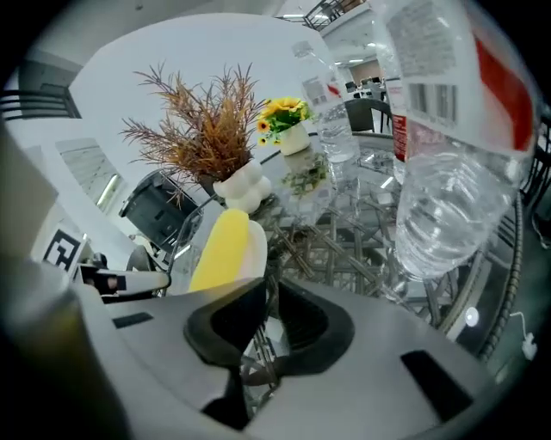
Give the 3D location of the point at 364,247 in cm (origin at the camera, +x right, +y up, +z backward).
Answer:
(9.7, -3.4, -12.2)

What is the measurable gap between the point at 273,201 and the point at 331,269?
179 mm

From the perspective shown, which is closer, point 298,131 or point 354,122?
point 298,131

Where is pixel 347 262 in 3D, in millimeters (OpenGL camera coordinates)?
(77, -48, -122)

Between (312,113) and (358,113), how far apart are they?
1.021 meters

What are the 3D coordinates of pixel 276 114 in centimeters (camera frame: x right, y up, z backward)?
(0.6, 28.1, -30.4)

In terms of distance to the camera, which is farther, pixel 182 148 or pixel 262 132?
pixel 262 132

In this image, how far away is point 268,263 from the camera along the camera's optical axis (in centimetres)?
17.2

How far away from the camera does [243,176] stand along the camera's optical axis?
0.215m

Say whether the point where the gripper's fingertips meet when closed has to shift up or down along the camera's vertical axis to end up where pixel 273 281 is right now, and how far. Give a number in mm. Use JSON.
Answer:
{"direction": "down", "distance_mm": 26}

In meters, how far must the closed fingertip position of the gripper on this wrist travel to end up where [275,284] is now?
0.050

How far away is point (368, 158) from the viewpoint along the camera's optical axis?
0.697 feet

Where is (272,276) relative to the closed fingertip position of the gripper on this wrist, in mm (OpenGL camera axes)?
(4, -22, -48)

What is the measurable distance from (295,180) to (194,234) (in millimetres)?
322

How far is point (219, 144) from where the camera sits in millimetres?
161

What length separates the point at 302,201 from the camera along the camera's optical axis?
0.736 ft

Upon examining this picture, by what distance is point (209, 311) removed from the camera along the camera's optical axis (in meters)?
0.051

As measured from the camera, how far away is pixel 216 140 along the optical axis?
0.156 m

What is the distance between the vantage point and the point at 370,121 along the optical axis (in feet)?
2.469

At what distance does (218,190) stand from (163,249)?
4.968 ft

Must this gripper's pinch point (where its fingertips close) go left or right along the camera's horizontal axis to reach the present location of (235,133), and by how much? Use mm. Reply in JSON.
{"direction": "left", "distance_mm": 47}

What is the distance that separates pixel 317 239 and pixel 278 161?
1.131 ft

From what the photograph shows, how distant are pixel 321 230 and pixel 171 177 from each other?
1633mm

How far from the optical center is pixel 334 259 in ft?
0.432

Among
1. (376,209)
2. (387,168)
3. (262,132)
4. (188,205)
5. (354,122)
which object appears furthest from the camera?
(188,205)

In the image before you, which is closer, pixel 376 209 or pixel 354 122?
pixel 376 209

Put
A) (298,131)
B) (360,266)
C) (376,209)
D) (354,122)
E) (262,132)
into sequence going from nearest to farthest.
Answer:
1. (360,266)
2. (376,209)
3. (262,132)
4. (298,131)
5. (354,122)
